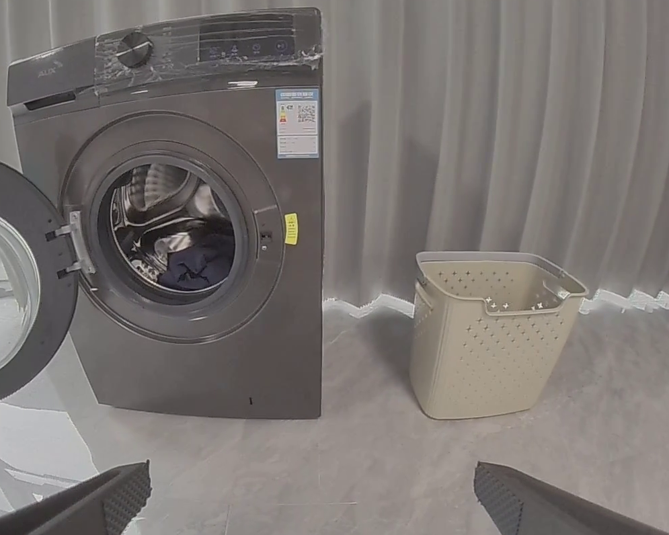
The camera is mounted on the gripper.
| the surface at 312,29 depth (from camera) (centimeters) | 47 |
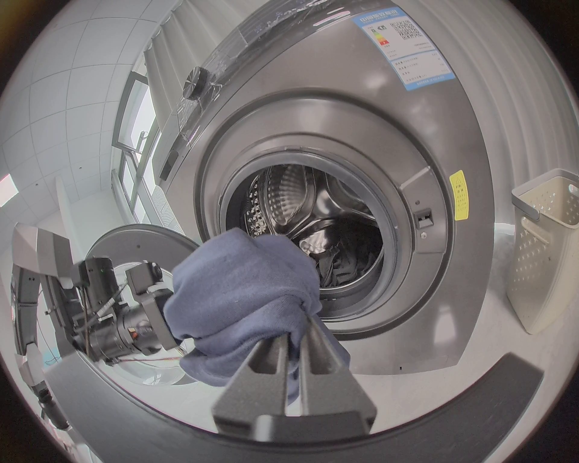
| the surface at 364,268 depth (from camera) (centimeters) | 34 |
